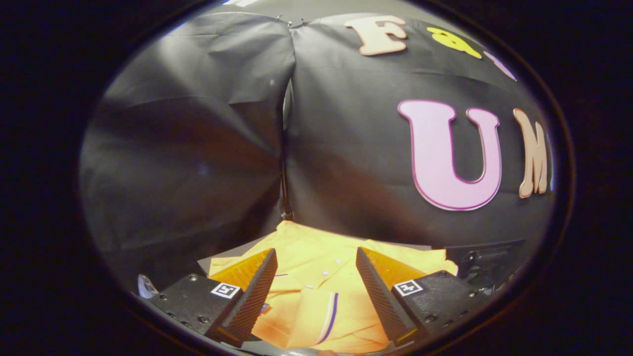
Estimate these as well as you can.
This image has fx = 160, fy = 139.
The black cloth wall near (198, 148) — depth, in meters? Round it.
0.28 meters

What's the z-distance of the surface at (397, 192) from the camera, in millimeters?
345 millimeters

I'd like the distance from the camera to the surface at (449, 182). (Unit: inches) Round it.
11 inches

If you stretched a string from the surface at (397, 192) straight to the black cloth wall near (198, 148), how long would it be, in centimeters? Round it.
47 centimeters

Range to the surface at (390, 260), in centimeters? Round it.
11 centimeters

